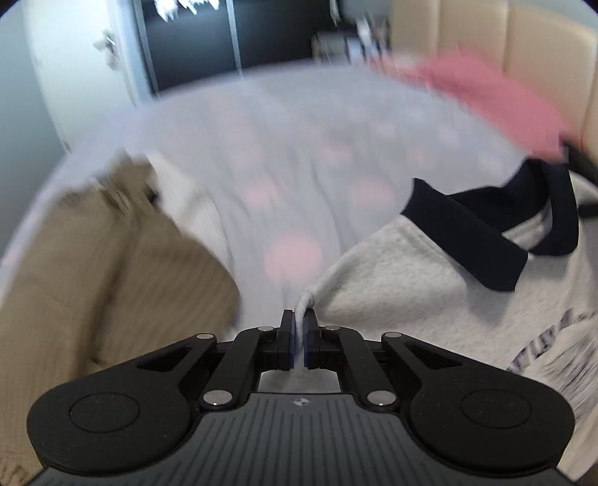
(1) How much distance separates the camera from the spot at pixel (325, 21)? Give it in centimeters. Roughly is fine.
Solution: 188 centimeters
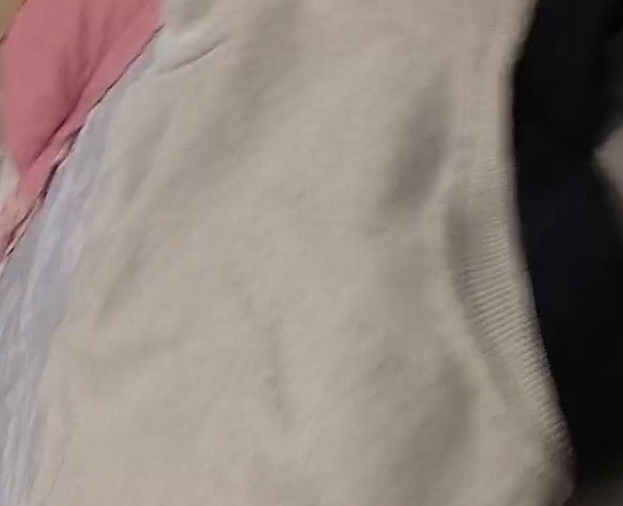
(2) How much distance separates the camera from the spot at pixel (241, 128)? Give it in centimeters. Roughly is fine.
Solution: 44 centimeters
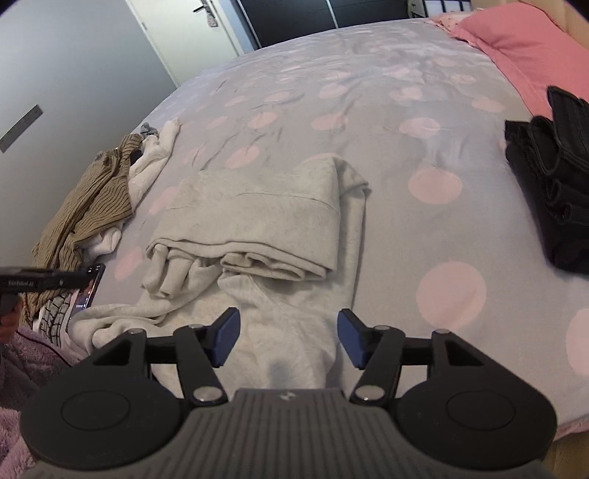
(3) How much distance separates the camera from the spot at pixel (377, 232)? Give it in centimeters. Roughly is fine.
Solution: 30 centimeters
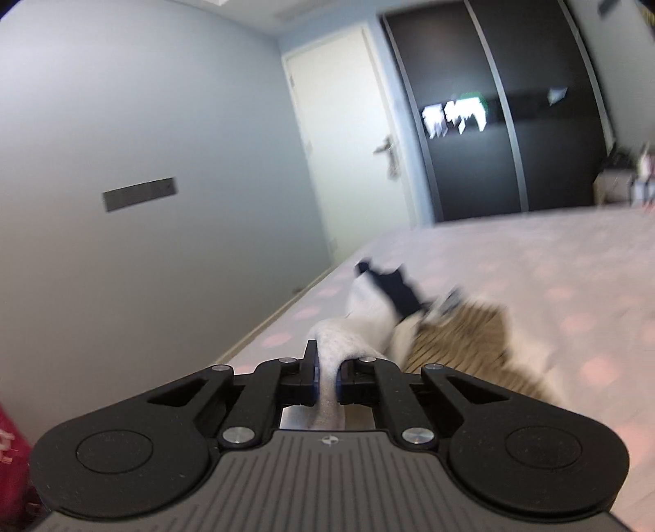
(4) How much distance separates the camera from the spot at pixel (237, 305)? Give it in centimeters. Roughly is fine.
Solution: 179 centimeters
